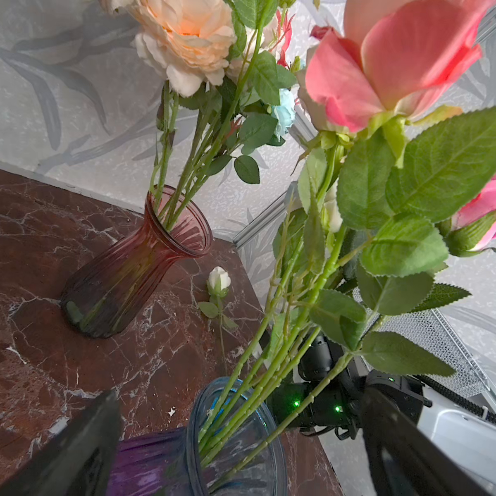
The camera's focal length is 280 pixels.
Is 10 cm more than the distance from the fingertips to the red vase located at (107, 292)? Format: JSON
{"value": false}
